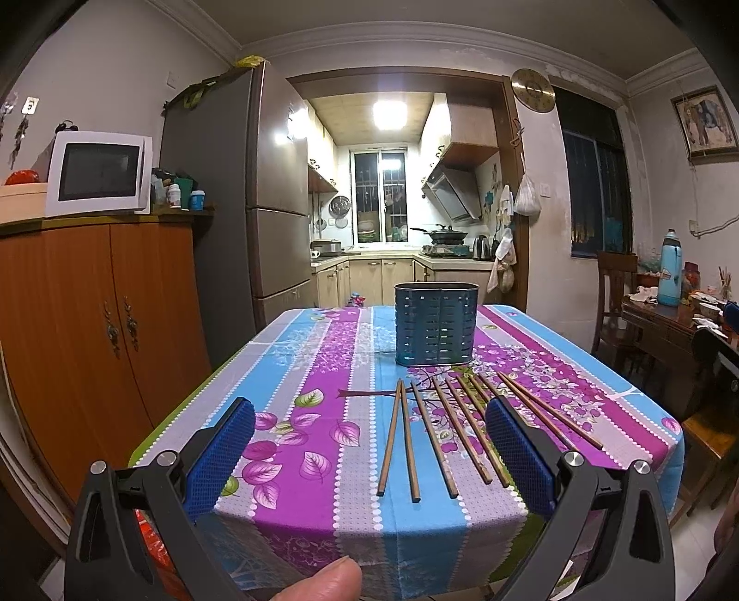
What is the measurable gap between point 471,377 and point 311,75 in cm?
194.6

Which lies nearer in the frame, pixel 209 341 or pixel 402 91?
pixel 209 341

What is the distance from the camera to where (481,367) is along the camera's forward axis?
18.66 inches

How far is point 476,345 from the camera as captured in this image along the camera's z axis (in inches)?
22.62

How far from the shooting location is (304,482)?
0.798 feet

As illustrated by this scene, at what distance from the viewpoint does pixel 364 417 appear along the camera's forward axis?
13.99 inches

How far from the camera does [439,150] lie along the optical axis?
198.8cm

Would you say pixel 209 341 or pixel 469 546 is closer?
pixel 469 546

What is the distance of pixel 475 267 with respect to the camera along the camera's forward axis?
1832 millimetres

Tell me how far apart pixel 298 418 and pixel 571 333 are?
1.973 m

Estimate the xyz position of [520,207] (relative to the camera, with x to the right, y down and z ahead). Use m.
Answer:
(0.886, -0.624, 1.409)

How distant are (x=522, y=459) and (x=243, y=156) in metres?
1.178

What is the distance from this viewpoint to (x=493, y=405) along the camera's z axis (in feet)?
0.342

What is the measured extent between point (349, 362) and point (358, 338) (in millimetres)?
128

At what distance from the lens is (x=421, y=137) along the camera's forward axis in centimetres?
298.7

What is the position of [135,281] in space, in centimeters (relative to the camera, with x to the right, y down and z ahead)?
(-69.3, -9.9, 63.1)

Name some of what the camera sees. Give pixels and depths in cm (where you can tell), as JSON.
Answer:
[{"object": "microwave", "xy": [99, 174]}, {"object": "flowered tablecloth", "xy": [324, 370], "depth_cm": 49.4}, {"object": "chair", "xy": [614, 296]}, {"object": "grey fridge", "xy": [240, 194], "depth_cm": 93.6}, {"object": "orange wooden cabinet", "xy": [93, 333]}]

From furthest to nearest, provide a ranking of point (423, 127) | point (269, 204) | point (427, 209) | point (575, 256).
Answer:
point (427, 209) → point (423, 127) → point (575, 256) → point (269, 204)
